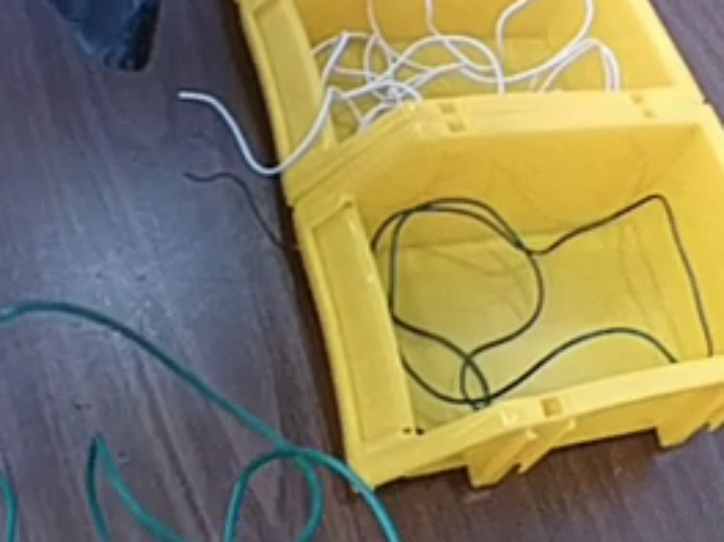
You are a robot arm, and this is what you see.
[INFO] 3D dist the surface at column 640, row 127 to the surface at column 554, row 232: 0.075 metres.
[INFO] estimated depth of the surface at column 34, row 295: 0.365 metres.
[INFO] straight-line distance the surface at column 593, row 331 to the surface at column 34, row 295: 0.240 metres.
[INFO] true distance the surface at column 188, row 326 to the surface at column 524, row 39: 0.246 metres.
